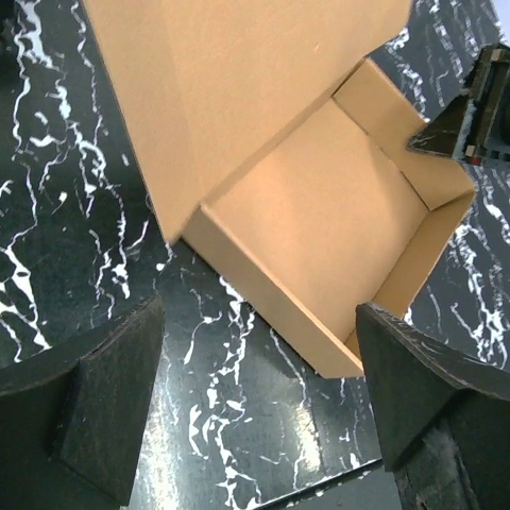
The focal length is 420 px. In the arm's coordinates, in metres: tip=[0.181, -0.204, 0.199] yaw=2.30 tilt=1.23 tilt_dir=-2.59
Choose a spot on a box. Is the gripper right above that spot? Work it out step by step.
Box: pixel (269, 133)
Where the gripper would land: (153, 356)
Gap right in the picture ≈ 0.062 m
Gap up in the picture ≈ 0.173 m
Picture right, in the arm's axes = (cos(yaw), sin(yaw)) = (cos(2.30), sin(2.30)) = (-0.666, 0.746)
Picture up, in the arm's axes = (-sin(yaw), cos(yaw)) = (-0.746, -0.666)
Move = gap right · picture right + gap up · picture up = 0.062 · (-0.666, 0.746) + 0.173 · (-0.746, -0.666) = (-0.170, -0.069) m
New position = tip + move = (0.181, -0.204) + (-0.170, -0.069) = (0.011, -0.273) m
Distance to move = √((-0.170)² + (-0.069)²) = 0.183 m
Lined up (within 0.02 m)? 0.183 ≥ 0.02, so no
